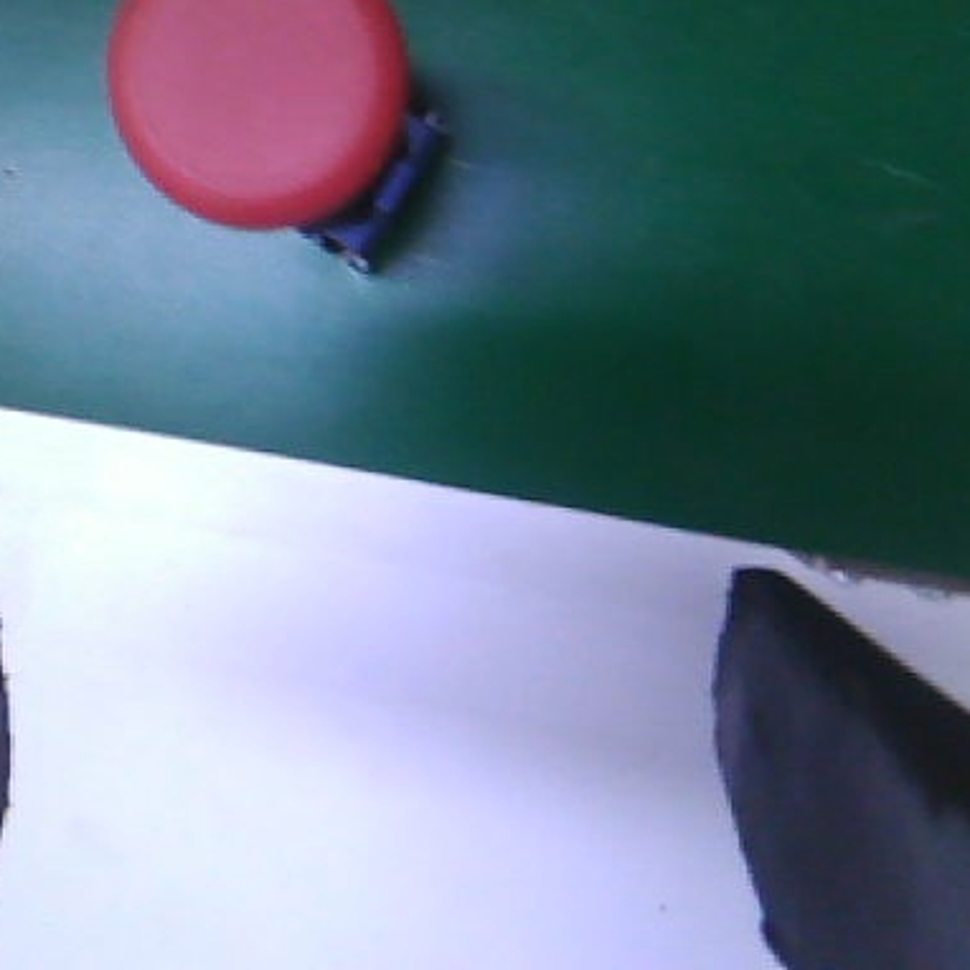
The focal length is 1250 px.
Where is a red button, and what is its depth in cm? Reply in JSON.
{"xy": [257, 54], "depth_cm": 14.8}
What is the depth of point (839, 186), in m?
0.224
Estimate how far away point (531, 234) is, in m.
0.228
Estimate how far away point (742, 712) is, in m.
0.109
